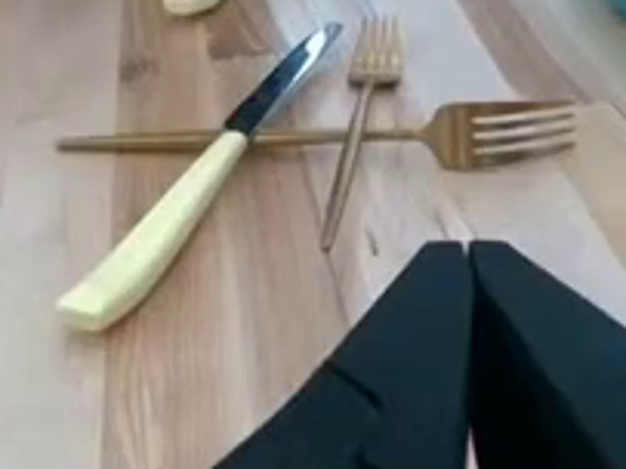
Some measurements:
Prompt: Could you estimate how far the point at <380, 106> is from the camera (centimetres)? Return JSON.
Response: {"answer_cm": 43.8}

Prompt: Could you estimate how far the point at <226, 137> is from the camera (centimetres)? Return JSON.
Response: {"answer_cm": 40.0}

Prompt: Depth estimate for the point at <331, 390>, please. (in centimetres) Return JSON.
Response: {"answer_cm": 7.3}

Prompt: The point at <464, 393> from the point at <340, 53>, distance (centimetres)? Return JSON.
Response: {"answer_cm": 41.7}

